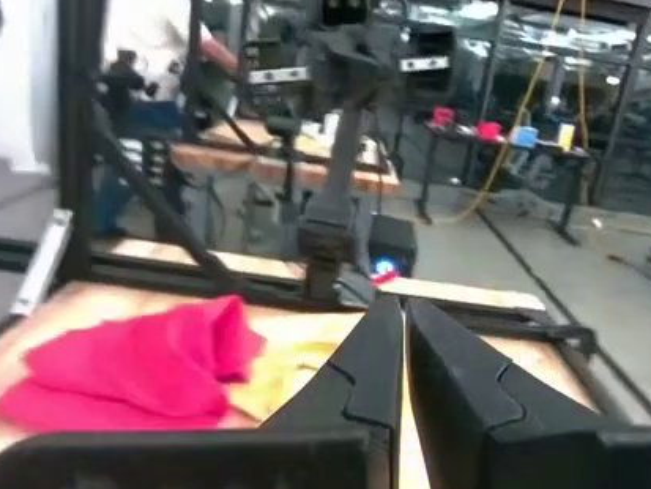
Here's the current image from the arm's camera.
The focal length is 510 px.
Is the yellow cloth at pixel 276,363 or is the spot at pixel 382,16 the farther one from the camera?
It's the yellow cloth at pixel 276,363.
